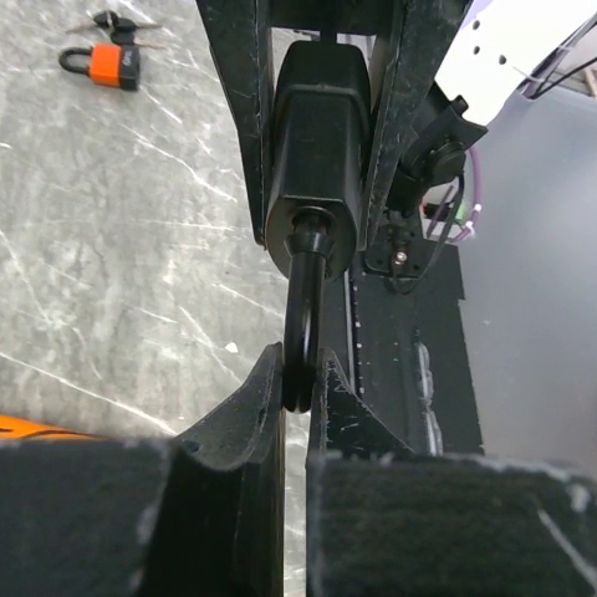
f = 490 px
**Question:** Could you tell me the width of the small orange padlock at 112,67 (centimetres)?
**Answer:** 3.9 cm

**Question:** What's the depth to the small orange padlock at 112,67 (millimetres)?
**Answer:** 463 mm

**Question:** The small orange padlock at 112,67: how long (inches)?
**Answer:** 3.0 in

